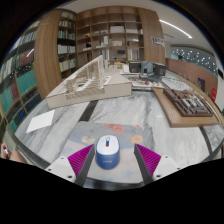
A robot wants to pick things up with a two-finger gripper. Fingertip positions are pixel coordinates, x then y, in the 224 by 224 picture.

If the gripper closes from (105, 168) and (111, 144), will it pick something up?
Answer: No

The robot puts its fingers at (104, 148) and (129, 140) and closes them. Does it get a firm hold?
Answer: No

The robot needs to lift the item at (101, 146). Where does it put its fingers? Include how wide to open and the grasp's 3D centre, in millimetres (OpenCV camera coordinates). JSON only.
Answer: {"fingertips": [[93, 152], [123, 152]], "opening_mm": 83, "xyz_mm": [-11, 115, 225]}

